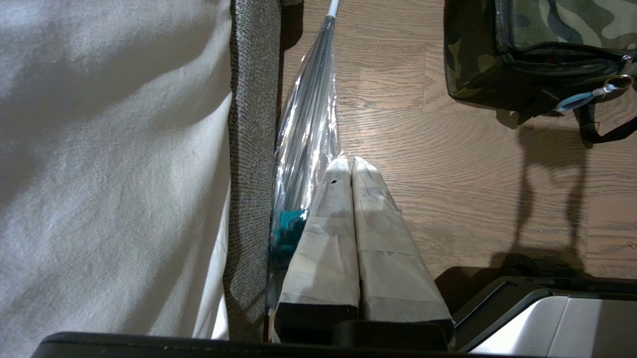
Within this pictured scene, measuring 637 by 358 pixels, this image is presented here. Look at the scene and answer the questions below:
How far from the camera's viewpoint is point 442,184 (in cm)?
59.8

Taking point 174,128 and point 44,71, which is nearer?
point 44,71

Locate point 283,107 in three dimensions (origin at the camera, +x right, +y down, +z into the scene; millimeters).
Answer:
(-62, -143, 602)

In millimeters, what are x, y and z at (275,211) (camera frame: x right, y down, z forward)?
(-68, 44, 526)

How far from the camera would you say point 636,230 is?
1.915ft

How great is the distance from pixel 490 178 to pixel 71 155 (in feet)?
2.071

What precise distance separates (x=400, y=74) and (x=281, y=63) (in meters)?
0.226

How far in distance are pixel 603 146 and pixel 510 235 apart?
0.236 metres

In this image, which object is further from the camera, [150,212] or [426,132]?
[426,132]

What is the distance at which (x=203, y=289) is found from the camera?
22.0cm

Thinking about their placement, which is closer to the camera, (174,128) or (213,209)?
(174,128)

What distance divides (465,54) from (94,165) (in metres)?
0.555

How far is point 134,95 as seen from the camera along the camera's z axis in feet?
0.479

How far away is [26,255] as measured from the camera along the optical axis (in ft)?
0.313

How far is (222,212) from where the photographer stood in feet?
0.819

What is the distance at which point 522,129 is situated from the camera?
596 millimetres

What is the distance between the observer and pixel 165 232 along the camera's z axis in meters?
0.170
